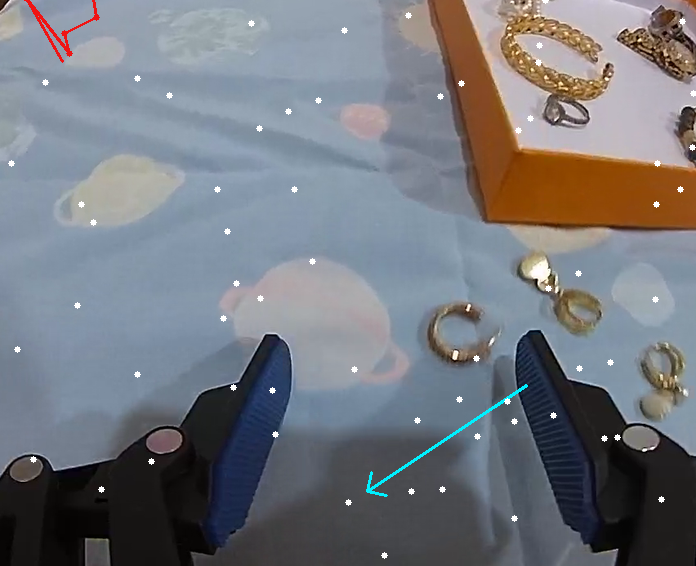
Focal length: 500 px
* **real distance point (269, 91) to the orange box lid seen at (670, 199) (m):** 0.154
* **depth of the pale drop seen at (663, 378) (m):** 0.131
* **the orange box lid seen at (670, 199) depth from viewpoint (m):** 0.145
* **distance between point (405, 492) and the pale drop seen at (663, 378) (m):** 0.086
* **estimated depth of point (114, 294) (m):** 0.135
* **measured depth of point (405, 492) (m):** 0.115
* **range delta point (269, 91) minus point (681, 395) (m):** 0.054
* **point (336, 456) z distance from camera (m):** 0.119
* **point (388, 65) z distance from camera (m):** 0.197
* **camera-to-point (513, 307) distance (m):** 0.143
